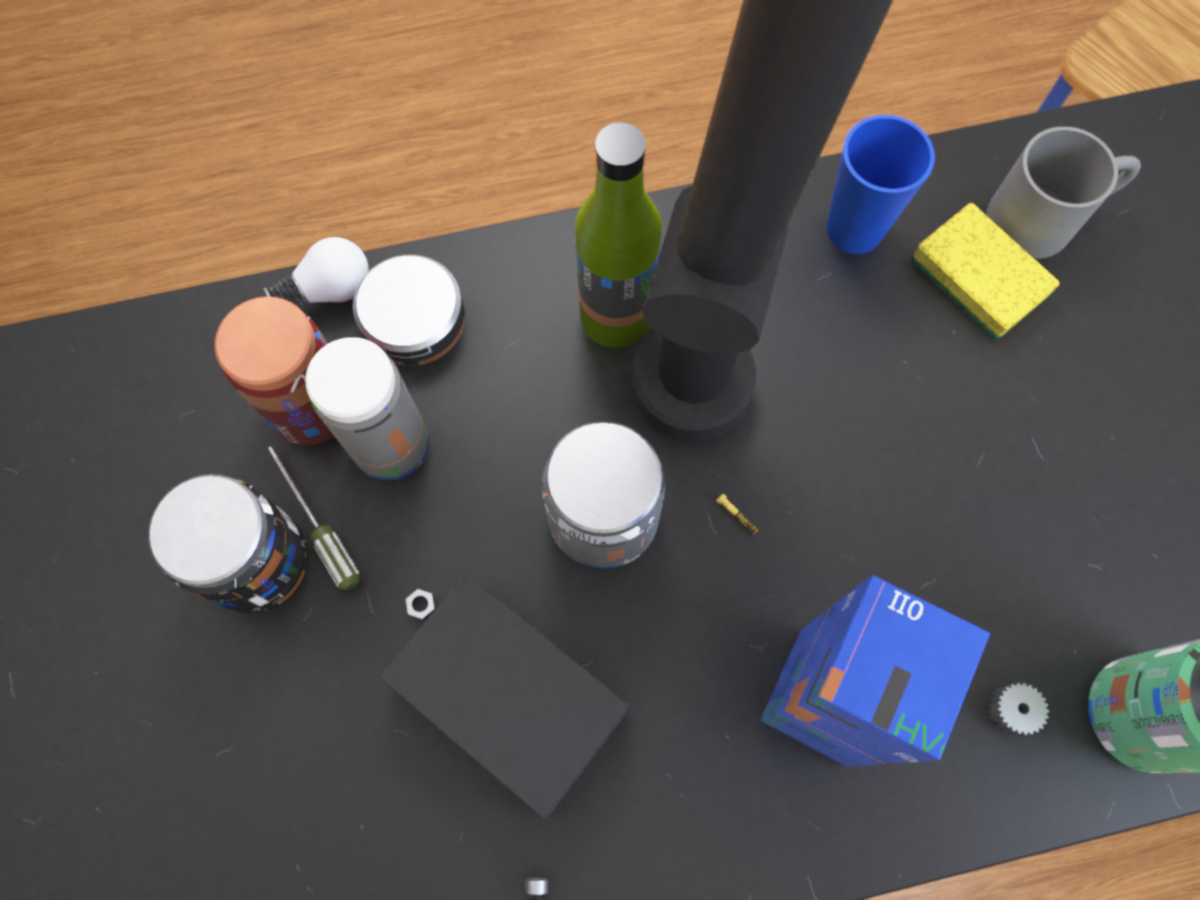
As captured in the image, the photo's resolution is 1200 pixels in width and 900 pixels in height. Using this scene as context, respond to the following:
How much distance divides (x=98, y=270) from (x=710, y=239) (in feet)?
5.518

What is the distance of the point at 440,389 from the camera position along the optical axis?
801 mm

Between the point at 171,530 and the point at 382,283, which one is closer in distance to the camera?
the point at 171,530

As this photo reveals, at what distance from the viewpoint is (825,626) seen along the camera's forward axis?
0.622 metres

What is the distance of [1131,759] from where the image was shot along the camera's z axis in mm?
686

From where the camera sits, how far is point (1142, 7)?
1487 millimetres

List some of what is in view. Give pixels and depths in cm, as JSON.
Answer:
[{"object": "bolt", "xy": [736, 513], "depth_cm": 76.1}, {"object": "jar", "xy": [227, 544], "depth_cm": 65.5}]

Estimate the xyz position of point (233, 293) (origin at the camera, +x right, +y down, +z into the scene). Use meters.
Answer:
(-0.303, -0.129, 0.829)

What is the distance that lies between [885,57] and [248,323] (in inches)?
67.55

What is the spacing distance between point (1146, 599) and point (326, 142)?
5.560ft

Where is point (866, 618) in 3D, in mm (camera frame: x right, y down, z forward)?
(142, 90, 534)

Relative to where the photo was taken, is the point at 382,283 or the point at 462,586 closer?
the point at 462,586

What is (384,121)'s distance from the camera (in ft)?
6.480

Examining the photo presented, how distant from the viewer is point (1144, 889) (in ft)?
5.021

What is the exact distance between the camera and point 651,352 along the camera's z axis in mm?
772

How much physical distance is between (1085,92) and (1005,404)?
911 mm

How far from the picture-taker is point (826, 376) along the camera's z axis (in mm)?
803

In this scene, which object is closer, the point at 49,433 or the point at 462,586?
the point at 462,586
